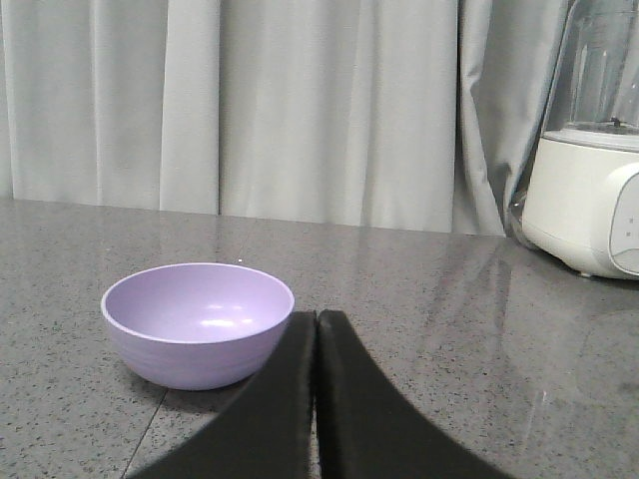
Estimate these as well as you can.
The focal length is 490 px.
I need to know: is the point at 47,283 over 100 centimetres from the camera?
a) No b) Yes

a) No

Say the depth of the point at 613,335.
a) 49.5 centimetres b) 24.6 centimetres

a) 49.5 centimetres

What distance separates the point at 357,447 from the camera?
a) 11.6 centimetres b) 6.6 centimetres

b) 6.6 centimetres

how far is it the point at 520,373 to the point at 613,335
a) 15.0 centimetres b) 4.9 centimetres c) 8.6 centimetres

a) 15.0 centimetres

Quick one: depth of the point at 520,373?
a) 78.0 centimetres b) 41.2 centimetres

b) 41.2 centimetres

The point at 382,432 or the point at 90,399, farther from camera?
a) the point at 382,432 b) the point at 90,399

b) the point at 90,399

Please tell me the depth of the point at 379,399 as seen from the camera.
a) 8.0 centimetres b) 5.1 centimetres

a) 8.0 centimetres

